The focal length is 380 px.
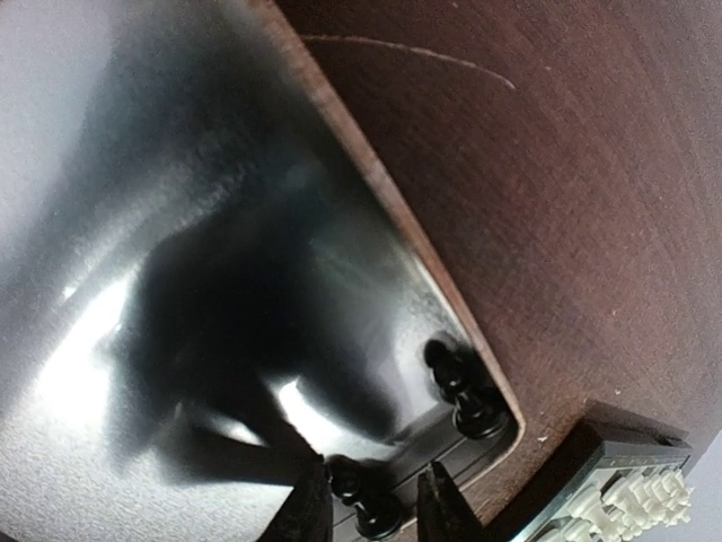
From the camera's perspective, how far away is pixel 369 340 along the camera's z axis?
0.082 metres

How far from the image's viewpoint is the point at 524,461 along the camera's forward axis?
133mm

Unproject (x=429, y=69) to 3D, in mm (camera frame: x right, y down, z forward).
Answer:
(11, -40, 64)

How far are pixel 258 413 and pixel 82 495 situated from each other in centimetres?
6.0

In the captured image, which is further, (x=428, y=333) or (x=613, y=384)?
(x=613, y=384)

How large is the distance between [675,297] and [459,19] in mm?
152

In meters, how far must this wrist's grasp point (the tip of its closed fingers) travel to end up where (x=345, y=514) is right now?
0.016

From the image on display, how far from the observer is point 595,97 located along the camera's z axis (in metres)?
0.079

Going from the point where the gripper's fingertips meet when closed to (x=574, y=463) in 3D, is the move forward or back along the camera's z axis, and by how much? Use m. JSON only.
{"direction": "forward", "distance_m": 0.037}

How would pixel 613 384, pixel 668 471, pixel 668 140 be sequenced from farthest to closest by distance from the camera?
pixel 668 471 → pixel 613 384 → pixel 668 140

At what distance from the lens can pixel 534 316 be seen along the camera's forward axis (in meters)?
0.099

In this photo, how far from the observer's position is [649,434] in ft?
0.636

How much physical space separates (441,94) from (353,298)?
0.044 m

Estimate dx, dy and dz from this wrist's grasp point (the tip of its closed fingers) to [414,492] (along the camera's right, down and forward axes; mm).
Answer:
(12, 10, 8)

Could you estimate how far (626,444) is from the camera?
5.51 inches

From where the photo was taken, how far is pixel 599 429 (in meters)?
0.134

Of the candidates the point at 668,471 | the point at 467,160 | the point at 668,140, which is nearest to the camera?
the point at 467,160

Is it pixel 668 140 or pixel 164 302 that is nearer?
pixel 164 302

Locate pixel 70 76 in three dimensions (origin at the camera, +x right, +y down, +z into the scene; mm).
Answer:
(-49, -33, 42)

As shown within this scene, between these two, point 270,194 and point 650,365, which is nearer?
point 270,194

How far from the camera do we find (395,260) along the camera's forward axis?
77 mm

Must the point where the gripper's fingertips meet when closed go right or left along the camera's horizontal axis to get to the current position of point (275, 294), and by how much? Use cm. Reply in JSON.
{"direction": "left", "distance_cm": 1.9}

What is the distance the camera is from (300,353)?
0.253ft

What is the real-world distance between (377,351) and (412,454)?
0.133 ft

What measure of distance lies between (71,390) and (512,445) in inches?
4.37

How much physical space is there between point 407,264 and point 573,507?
149mm

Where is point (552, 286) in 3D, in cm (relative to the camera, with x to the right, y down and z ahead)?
(5.0, 0.1, 9.7)
